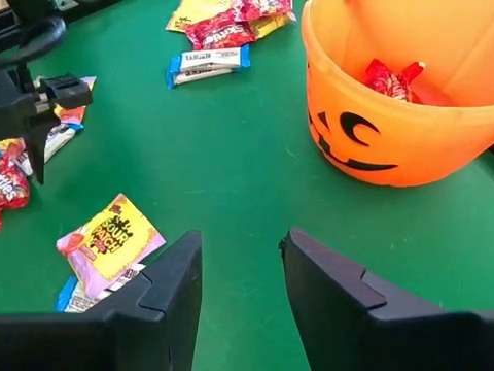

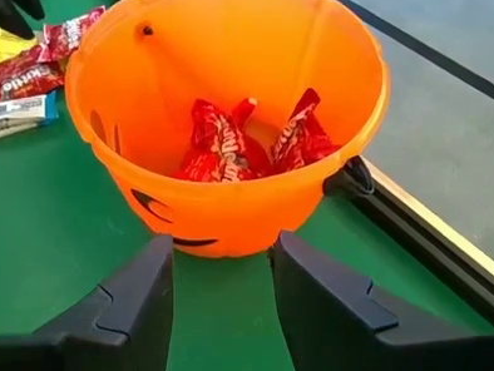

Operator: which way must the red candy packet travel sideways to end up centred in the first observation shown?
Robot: Left.
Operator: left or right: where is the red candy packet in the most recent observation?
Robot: Left.
